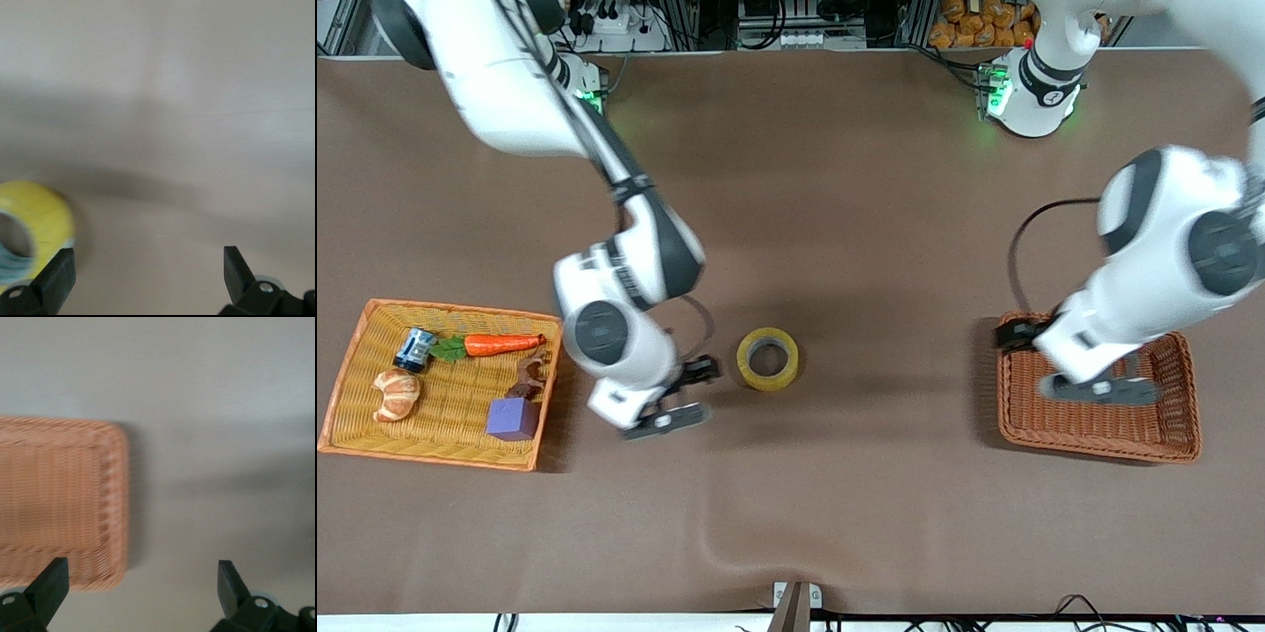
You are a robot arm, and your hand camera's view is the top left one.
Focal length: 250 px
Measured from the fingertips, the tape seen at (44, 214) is 13.3 cm away.
